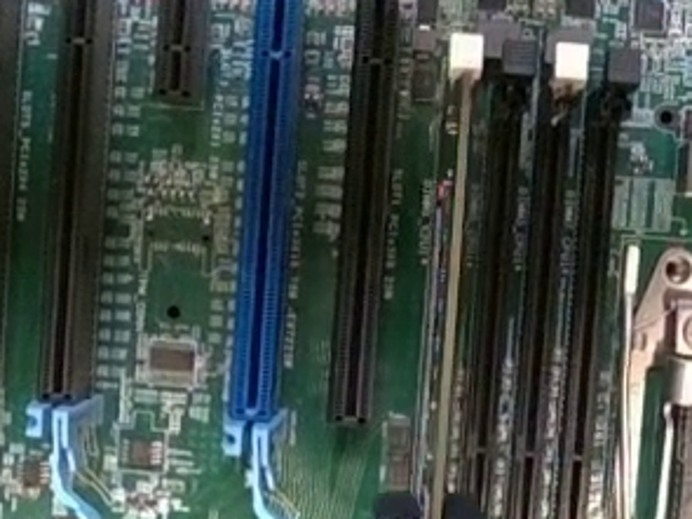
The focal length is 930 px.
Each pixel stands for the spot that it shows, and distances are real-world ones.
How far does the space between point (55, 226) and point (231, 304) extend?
0.04 m

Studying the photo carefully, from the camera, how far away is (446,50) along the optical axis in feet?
0.64

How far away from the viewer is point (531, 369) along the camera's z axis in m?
0.19

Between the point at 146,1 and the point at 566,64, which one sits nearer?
the point at 566,64

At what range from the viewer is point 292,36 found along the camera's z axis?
0.19 meters

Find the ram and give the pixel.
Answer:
(439,299)

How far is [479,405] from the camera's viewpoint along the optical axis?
0.20m

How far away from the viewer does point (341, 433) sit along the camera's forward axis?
0.20m

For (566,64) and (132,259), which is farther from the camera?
(132,259)

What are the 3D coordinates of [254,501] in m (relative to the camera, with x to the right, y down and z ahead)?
(-0.020, 0.052, 0.200)

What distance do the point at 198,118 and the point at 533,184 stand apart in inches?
2.86

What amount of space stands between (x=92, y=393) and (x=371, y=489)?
6.4 centimetres

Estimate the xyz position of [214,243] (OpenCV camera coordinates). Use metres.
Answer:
(-0.028, -0.004, 0.199)

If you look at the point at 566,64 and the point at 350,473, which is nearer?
the point at 566,64

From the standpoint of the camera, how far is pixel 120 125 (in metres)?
0.20

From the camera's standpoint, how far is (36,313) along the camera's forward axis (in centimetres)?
20.1

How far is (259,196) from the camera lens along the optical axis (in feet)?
0.63

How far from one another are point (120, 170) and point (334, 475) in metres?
0.08
